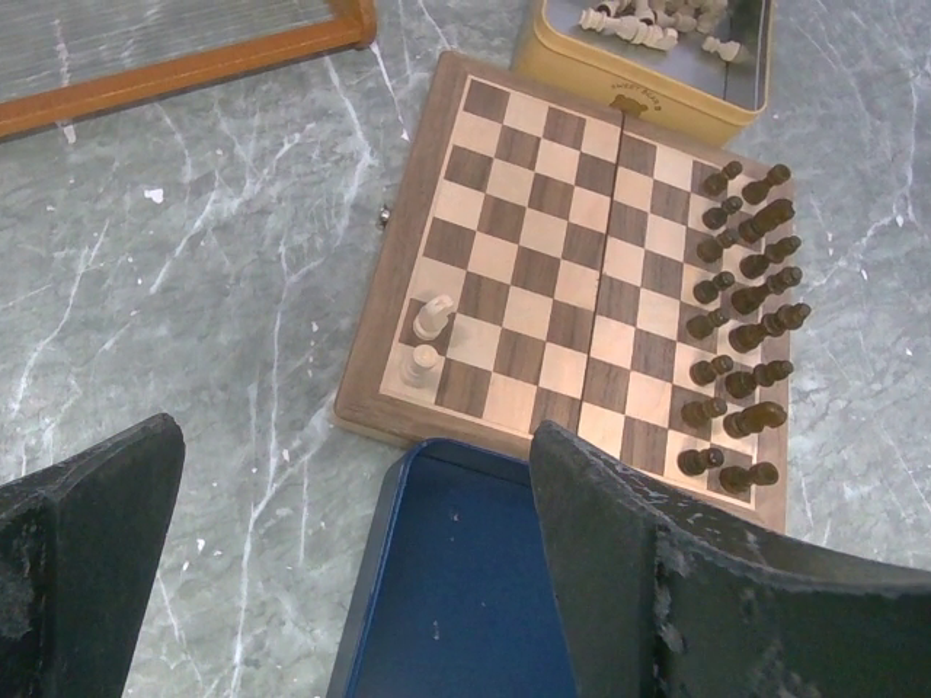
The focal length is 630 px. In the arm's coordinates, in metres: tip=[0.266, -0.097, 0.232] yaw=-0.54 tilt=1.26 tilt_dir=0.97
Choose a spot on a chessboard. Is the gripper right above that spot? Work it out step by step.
Chessboard: at (537, 304)
Spot straight below the gripper: (295, 524)
Gap right in the image: about 0.145 m
Gap up in the image: about 0.137 m
Image right, in the arm's axes = (cos(yaw), sin(yaw)) = (cos(-0.54), sin(-0.54)) = (0.858, -0.514)
Image up, in the arm's axes = (-sin(yaw), cos(yaw)) = (0.514, 0.858)
Move = gap right * image right + gap up * image up = 0.145 * (0.858, -0.514) + 0.137 * (0.514, 0.858) = (0.195, 0.043) m
New position = tip + move = (0.266, -0.097) + (0.195, 0.043) = (0.461, -0.054) m
Length of the move = sqrt(0.195^2 + 0.043^2) = 0.200 m
Lined up (within 0.02 m)? 0.200 >= 0.02, so no
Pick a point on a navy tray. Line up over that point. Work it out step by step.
Navy tray: at (451, 631)
Spot straight below the gripper: (295, 524)
Gap right in the image: about 0.090 m
Gap up in the image: about -0.057 m
Image right, in the arm's axes = (cos(yaw), sin(yaw)) = (cos(-0.54), sin(-0.54)) = (0.858, -0.514)
Image up, in the arm's axes = (-sin(yaw), cos(yaw)) = (0.514, 0.858)
Move = gap right * image right + gap up * image up = 0.090 * (0.858, -0.514) + (-0.057) * (0.514, 0.858) = (0.048, -0.095) m
New position = tip + move = (0.266, -0.097) + (0.048, -0.095) = (0.314, -0.192) m
Length of the move = sqrt(0.048^2 + (-0.095)^2) = 0.106 m
Lined up already (within 0.02 m)? 0.106 >= 0.02, so no
